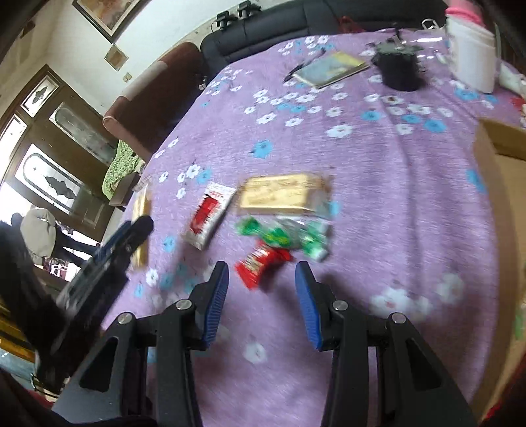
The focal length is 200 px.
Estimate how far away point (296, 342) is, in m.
0.120
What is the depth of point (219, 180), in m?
0.231
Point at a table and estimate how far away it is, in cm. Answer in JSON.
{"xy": [378, 184], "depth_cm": 13.9}
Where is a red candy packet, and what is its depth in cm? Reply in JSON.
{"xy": [261, 266], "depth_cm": 14.5}
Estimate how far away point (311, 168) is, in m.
0.177
